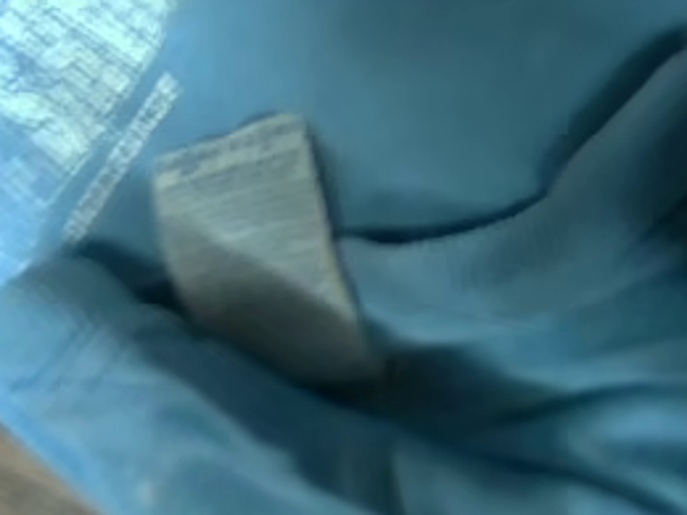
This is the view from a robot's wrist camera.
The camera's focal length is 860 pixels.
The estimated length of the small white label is 5.0 cm.
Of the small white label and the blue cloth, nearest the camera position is the blue cloth.
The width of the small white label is 3.3 cm.
